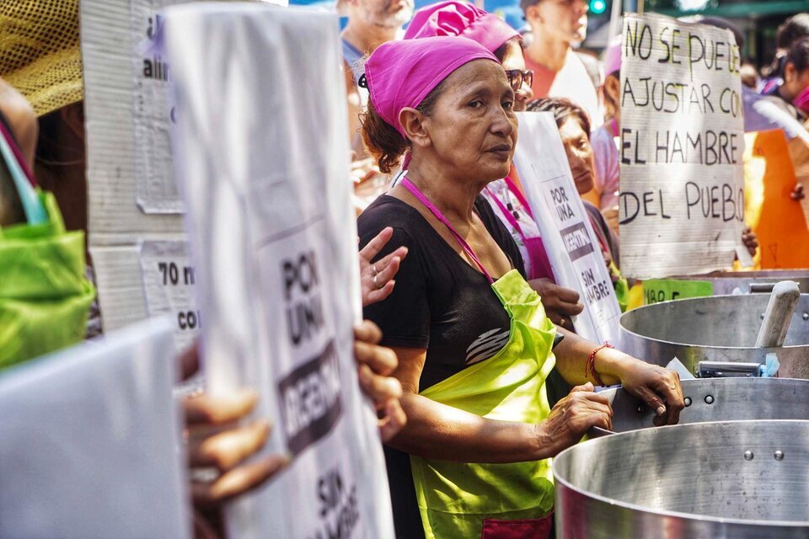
* **the point at column 318, row 253 distance from lens:** 5.7 ft
* **closer to viewer the point at column 128, row 306 vs the point at column 430, row 445:** The point at column 128, row 306
* **camera range to the pink cap @ column 414, row 71:** 8.8 ft
* **Euclidean the point at column 430, row 445–the pink cap @ column 414, row 71:** 2.2 ft
